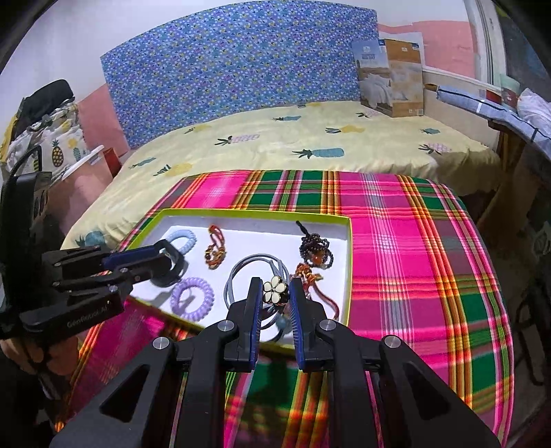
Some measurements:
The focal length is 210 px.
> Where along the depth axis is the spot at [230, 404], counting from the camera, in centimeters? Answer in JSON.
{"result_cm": 12.8}
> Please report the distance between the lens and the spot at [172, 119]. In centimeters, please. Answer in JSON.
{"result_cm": 116.2}
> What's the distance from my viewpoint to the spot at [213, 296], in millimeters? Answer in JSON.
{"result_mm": 209}
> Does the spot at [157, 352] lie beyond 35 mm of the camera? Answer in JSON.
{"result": true}
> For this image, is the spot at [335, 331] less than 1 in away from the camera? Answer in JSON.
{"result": false}
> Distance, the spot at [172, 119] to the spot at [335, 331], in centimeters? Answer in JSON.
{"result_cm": 151.9}
